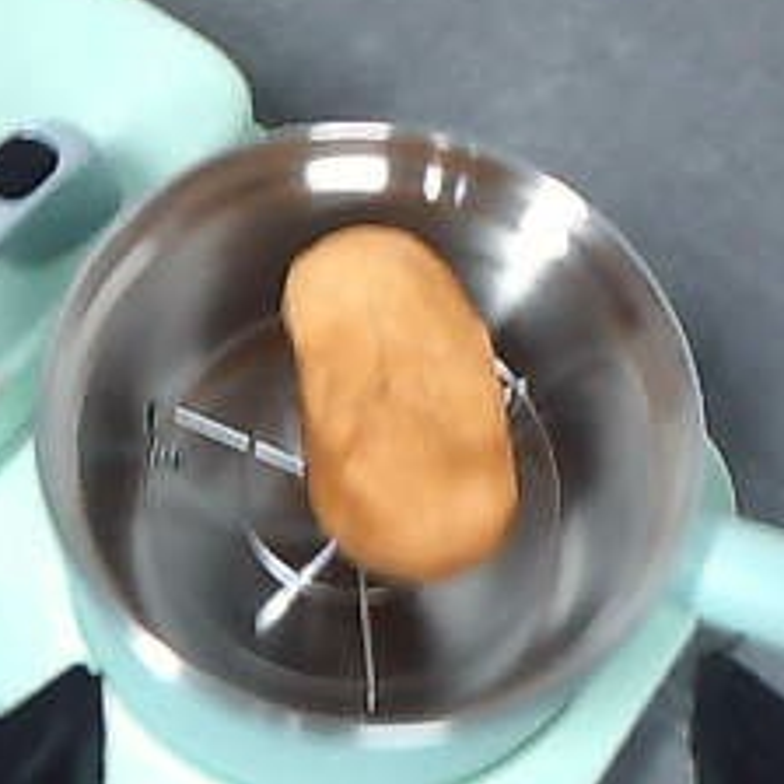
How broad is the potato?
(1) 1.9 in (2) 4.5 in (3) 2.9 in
1
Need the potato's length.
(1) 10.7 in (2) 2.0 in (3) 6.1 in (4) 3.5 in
4
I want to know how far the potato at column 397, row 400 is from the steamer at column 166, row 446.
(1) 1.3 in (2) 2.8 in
2
